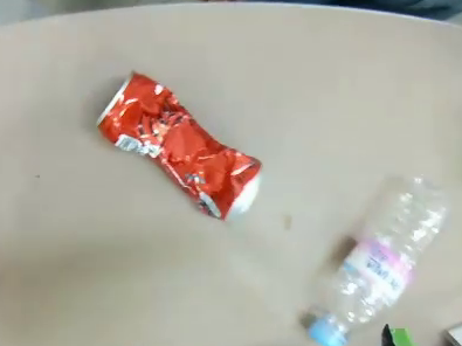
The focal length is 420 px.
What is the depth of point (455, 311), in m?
0.40
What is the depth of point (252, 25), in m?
0.33
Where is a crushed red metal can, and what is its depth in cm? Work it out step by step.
Location: (180, 163)
Edge pixels: (114, 97), (253, 201)
Size in the image = sqrt((253 - 114)^2 + (201 - 97)^2) = 174 px
Actual size ≈ 12.3 cm
Distance = focal length * actual size / size in the image = 420 * 12.3 / 174 = 29.7 cm
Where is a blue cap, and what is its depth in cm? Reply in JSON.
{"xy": [328, 334], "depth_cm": 33.4}
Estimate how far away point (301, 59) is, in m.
0.34
